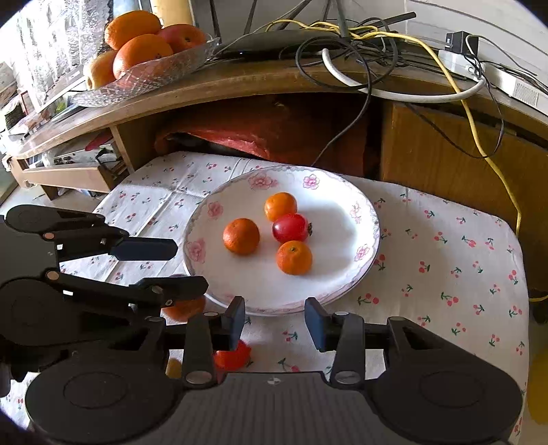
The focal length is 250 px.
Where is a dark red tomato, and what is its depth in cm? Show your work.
Position in the image: (291, 226)
Opposite edges: (272, 229), (311, 225)
Size in pixels = √((311 - 272)² + (229 - 225)²) = 39 px
True size ≈ 3.7 cm
Depth = focal length × true size / size in pixels = 250 × 3.7 / 39 = 23.7 cm
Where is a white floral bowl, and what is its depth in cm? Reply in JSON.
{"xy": [343, 243], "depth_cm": 23.3}
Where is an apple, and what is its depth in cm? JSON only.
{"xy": [181, 36], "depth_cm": 25.1}
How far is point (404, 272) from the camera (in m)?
0.212
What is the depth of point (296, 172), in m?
0.284
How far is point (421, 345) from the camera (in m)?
0.068
